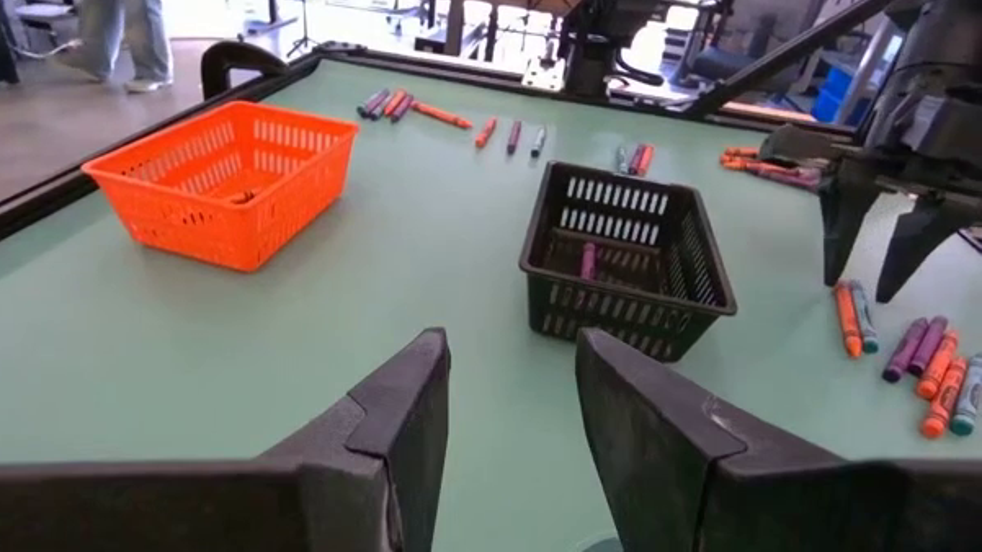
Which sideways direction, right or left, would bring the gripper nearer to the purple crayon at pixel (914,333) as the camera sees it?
right
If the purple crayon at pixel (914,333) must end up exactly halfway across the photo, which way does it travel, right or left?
left
